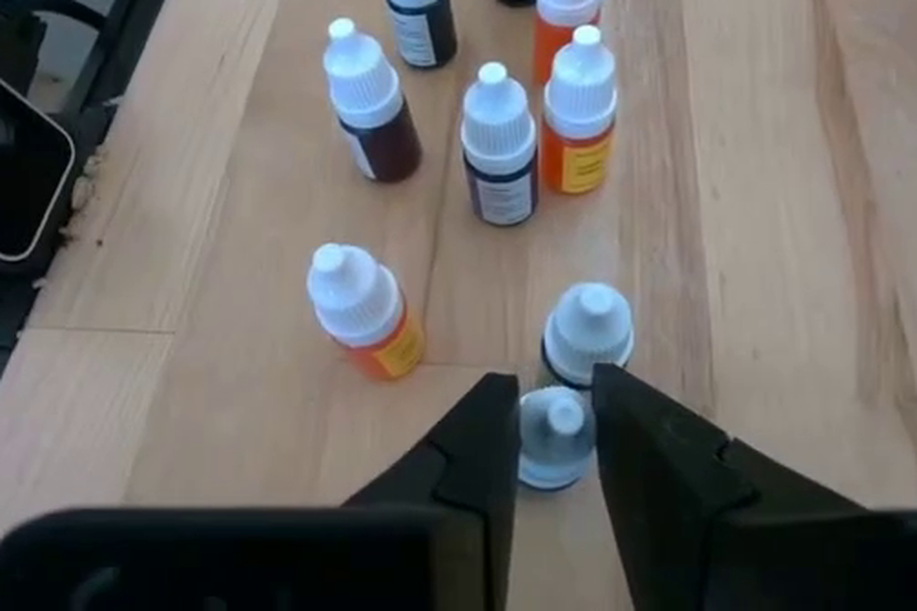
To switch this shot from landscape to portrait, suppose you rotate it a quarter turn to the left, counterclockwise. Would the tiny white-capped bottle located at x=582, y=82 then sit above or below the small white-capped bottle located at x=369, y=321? above
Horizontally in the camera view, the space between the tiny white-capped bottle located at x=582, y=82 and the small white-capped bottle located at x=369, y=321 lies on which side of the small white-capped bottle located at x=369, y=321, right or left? right
